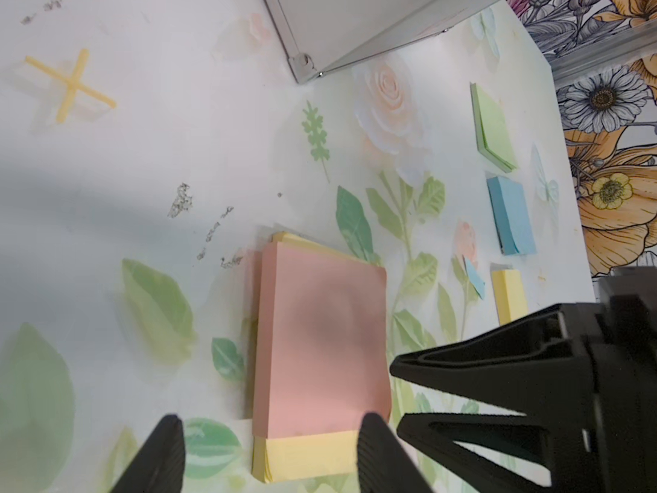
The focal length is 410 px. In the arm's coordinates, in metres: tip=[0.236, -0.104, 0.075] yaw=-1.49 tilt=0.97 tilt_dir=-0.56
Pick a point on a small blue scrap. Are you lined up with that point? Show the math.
Small blue scrap: at (507, 194)
Spot straight below the gripper: (142, 395)
Error right in the picture ≈ 0.388 m
Error up in the picture ≈ 0.147 m
Picture right, in the arm's axes = (cos(yaw), sin(yaw)) = (cos(-1.49), sin(-1.49)) = (0.081, -0.997)
Picture up, in the arm's axes = (-sin(yaw), cos(yaw)) = (0.997, 0.081)
Move = error right · picture right + error up · picture up = 0.388 · (0.081, -0.997) + 0.147 · (0.997, 0.081) = (0.178, -0.375) m
Goal = tip + move = (0.236, -0.104) + (0.178, -0.375) = (0.414, -0.479) m
Length of the move = √(0.178² + (-0.375)²) = 0.415 m
Lined up (within 0.02 m)? 0.415 ≥ 0.02, so no
